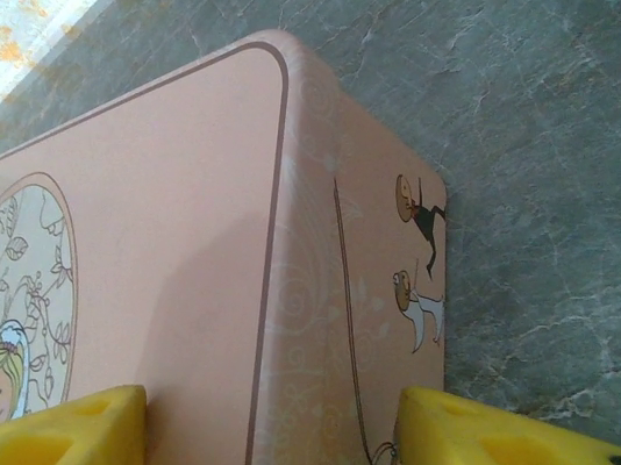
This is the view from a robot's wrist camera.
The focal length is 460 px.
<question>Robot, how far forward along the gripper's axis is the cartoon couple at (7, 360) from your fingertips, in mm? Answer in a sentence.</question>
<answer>Along the gripper's pointing direction, the cartoon couple at (7, 360) lies ahead of the fingertips by 41 millimetres.</answer>
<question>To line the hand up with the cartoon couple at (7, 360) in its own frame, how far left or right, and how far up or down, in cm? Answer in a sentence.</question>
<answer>The alignment correction needed for the cartoon couple at (7, 360) in gripper coordinates is 8.3 centimetres to the left and 2.3 centimetres down.</answer>
